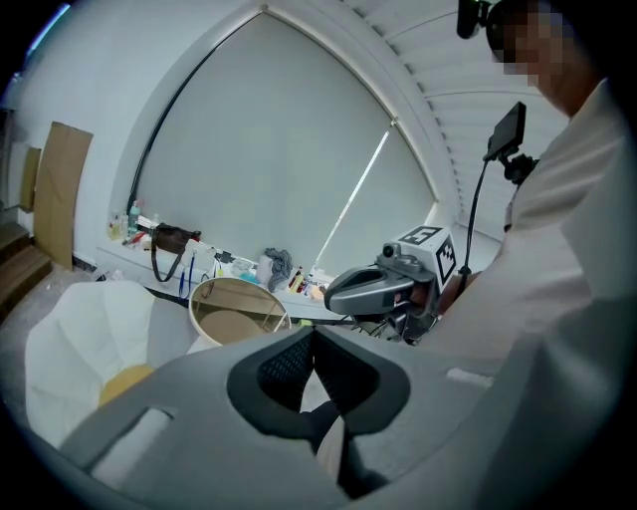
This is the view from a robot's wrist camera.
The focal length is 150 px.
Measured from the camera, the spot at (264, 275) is 125.4 cm away.
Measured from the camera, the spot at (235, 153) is 92.2 cm away.
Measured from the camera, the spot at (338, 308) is 15.9 cm away.
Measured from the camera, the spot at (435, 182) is 191.5 cm away.
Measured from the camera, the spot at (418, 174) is 179.5 cm away.
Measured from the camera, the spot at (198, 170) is 85.4 cm away.
